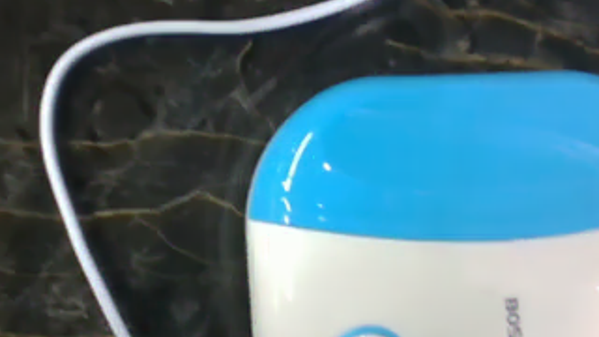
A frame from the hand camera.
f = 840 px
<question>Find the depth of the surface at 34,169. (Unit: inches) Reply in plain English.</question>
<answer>The surface at 34,169 lies at roughly 9.8 inches from the camera.</answer>
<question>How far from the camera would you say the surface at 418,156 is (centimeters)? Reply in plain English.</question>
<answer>The camera sees the surface at 418,156 at a depth of 26.4 centimeters.</answer>
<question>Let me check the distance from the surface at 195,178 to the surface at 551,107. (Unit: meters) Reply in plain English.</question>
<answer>distance from the surface at 195,178 to the surface at 551,107 is roughly 0.116 meters</answer>
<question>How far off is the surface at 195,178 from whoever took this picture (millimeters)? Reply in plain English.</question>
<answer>From where the picture was taken, the surface at 195,178 is about 264 millimeters away.</answer>
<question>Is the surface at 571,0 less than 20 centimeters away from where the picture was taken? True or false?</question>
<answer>False.</answer>
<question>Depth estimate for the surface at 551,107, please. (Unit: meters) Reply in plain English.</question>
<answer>The camera sees the surface at 551,107 at a depth of 0.281 meters.</answer>
